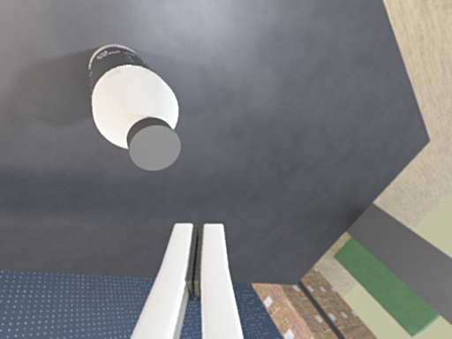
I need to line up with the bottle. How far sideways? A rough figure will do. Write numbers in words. forty-eight millimetres left
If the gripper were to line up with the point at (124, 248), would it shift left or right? left
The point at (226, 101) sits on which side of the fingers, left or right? right
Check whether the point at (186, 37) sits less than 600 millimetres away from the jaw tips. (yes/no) yes
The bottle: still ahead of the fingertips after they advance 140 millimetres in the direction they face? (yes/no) no
